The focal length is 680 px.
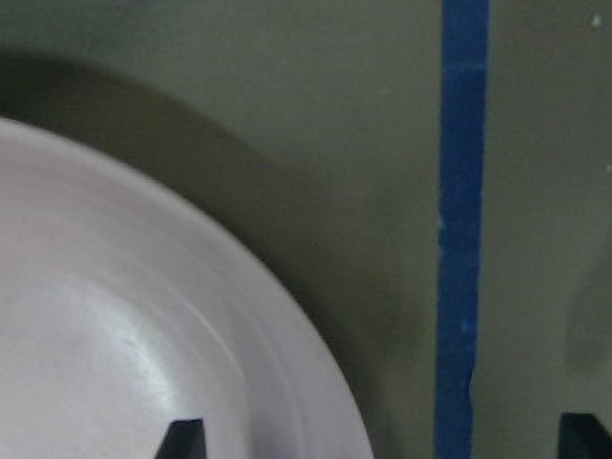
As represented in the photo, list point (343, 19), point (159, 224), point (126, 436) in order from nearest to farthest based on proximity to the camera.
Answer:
point (343, 19)
point (159, 224)
point (126, 436)

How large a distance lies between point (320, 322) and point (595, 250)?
0.07 m

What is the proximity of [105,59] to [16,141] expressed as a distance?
27mm

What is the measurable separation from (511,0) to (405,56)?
0.03 meters

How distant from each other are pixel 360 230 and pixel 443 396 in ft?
0.17

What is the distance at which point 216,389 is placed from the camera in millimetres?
185

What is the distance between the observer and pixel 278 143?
0.16 meters

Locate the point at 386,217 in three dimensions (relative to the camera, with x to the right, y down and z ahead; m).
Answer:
(0.019, -0.003, 0.162)

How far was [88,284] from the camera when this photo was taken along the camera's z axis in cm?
17.5

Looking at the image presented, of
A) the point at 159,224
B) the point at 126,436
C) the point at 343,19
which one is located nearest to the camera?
the point at 343,19

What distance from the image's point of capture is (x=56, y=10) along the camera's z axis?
0.15 metres

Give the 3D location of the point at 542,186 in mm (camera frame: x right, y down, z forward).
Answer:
(55, -10, 157)

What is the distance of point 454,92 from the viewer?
150 millimetres

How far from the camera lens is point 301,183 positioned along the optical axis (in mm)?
161

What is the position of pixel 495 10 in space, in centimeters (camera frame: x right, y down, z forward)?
(4.1, -4.7, 14.2)

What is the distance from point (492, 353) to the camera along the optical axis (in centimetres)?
17.5

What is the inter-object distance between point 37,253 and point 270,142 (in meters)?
0.07

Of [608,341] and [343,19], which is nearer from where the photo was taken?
[343,19]

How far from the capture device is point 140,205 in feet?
0.54

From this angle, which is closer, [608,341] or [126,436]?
[608,341]

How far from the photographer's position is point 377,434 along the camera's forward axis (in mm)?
187
